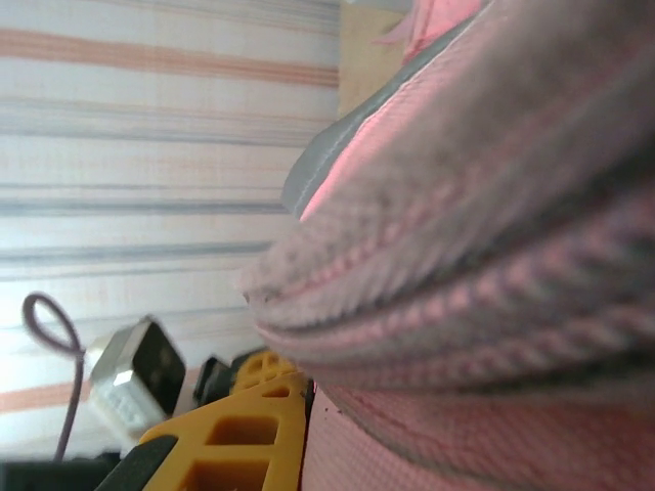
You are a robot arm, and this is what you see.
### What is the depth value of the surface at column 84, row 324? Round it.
63 cm

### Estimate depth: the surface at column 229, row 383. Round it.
25 cm

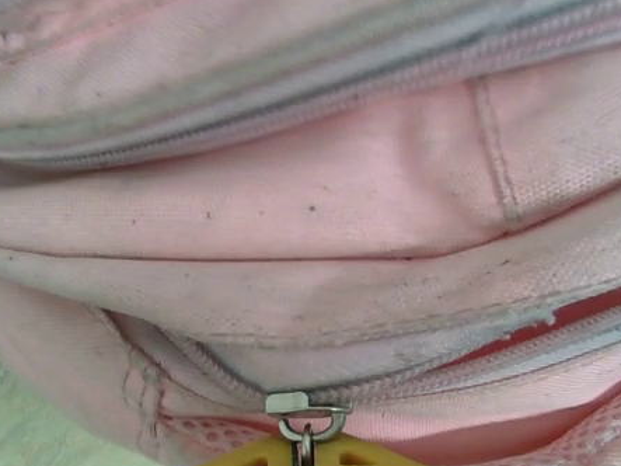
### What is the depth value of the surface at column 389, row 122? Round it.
10 cm

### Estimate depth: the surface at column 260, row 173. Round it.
10 cm

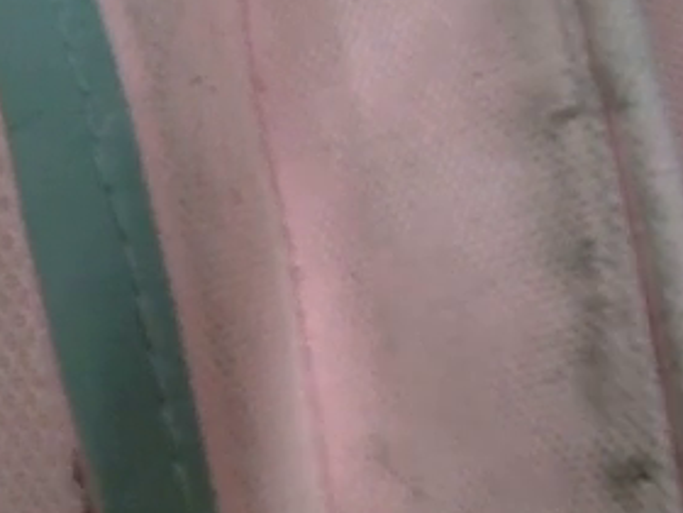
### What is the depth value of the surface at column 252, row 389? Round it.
9 cm

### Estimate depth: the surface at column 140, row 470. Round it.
8 cm

